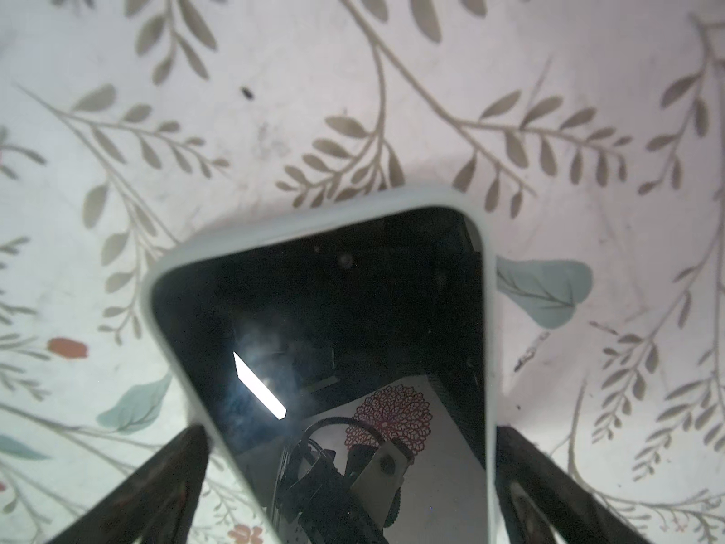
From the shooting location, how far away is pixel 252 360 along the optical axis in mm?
80

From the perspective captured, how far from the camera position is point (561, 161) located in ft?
0.23

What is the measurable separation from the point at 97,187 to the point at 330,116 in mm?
52

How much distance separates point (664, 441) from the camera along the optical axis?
11.2cm

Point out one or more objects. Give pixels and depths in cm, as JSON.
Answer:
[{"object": "pale blue-grey phone case", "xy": [316, 216], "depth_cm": 6.8}, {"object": "dark-screened phone", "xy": [338, 320], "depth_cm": 7.8}]

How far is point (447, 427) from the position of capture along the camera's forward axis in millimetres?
94

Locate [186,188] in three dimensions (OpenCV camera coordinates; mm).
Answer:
(-39, -17, 65)

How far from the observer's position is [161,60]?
0.06 m

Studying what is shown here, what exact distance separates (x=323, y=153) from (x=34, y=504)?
0.496ft

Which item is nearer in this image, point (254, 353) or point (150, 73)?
point (150, 73)

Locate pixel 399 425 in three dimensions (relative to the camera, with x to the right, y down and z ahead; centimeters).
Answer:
(1.1, 4.3, 9.2)

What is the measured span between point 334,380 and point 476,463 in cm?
5.6

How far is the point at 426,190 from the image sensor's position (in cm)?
6.9

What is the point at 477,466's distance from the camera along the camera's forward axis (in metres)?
0.10

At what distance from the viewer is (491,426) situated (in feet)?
0.32

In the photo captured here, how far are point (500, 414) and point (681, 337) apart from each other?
0.06m

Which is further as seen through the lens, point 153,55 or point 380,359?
point 380,359

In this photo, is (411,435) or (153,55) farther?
(411,435)
